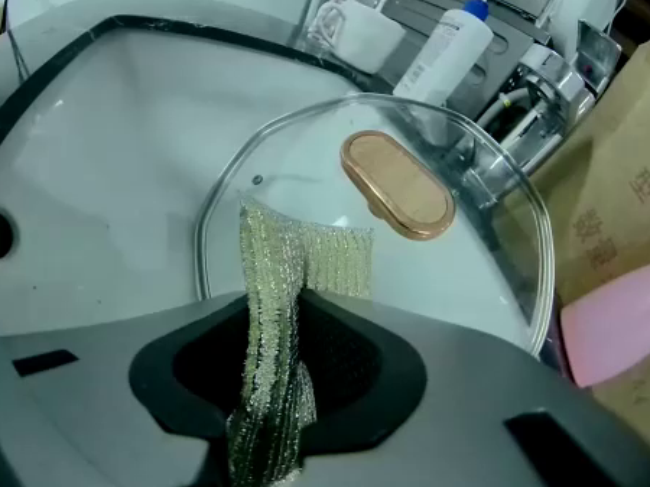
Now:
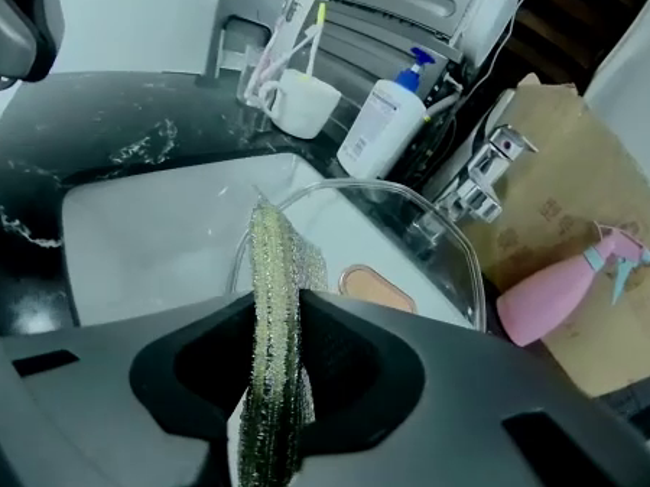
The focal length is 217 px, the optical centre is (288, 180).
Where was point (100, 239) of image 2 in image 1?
[128, 76]
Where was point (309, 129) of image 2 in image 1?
[367, 58]
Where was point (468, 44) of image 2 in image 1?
[557, 29]
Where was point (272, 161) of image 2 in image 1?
[318, 73]
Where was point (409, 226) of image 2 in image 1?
[466, 172]
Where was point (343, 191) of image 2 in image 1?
[389, 114]
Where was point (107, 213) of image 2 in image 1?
[144, 59]
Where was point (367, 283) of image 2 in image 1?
[385, 153]
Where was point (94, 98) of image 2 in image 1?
[171, 0]
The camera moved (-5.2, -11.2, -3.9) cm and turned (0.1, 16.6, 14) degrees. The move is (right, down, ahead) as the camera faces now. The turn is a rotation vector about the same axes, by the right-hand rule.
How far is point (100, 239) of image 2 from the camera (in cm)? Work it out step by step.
Same point in image 1: (128, 76)
Lens distortion: too large to triangulate
Depth ~ 16.2 cm
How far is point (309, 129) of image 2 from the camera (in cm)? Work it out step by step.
Same point in image 1: (367, 58)
Lens distortion: too large to triangulate
Depth ~ 35.4 cm
